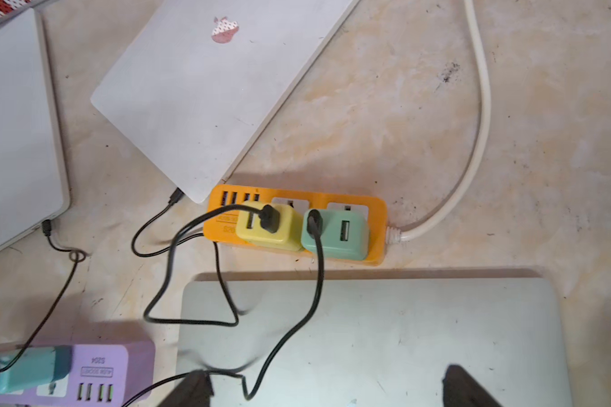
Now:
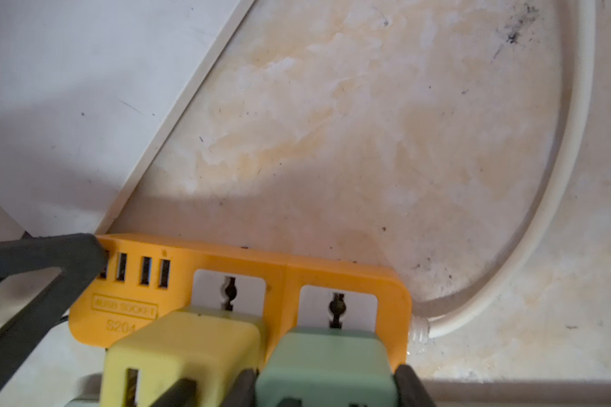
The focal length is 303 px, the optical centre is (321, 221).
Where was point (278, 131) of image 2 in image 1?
[317, 133]
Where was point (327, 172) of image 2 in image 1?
[343, 153]
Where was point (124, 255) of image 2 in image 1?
[234, 192]
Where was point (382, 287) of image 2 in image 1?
[369, 197]
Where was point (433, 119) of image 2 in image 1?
[403, 122]
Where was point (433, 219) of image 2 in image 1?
[404, 175]
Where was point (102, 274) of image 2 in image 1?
[222, 203]
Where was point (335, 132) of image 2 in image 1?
[348, 132]
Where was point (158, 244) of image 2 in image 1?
[253, 186]
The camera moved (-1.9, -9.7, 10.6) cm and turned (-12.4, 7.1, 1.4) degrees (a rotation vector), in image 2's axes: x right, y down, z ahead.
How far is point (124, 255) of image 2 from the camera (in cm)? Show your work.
Same point in image 1: (234, 192)
Lens distortion: small
Corrected for the turn = (234, 192) rotated by (12.4, -7.1, -1.4) degrees = (185, 123)
Shift in y = 123 - 255 = -132 px
Pixels from centre = 123 - 221 = -98 px
Depth = (focal length × move down - pixels from centre × move ahead) / shift = (303 × (-9.7) - (-98) × 10.6) / (-132) = (-2939.1 - (-1038.8)) / (-132) = -1900.3 / (-132) = 14.4 cm
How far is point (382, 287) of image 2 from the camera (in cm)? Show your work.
Same point in image 1: (369, 197)
Lens distortion: small
Corrected for the turn = (369, 197) rotated by (12.4, -7.1, -1.4) degrees = (331, 129)
Shift in y = 129 - 287 = -158 px
Pixels from centre = 129 - 221 = -92 px
Depth = (focal length × move down - pixels from centre × move ahead) / shift = (303 × (-9.7) - (-92) × 10.6) / (-158) = (-2939.1 - (-975.2)) / (-158) = -1963.9 / (-158) = 12.4 cm
